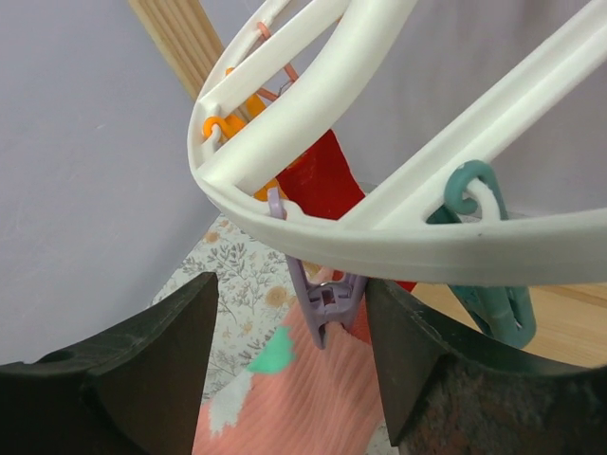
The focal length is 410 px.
hey which is further back, point 382,312 or point 20,193
Answer in a sentence. That would be point 20,193.
How far is point 6,92 from point 94,249 in cm? A rough figure will do. Tell me briefly. About 28 centimeters.
How far off is point 203,77 from whoever took this picture in cm? A rough figure will do. Tell me briefly. Around 34 centimeters.
Is point 390,256 less than 16 centimeters away from where the picture was taken? Write 1 for yes and 0 for no. 1
what depth is point 271,279 at
Use cm. A rough figure will do. Tell me briefly. Roughly 70 centimeters.
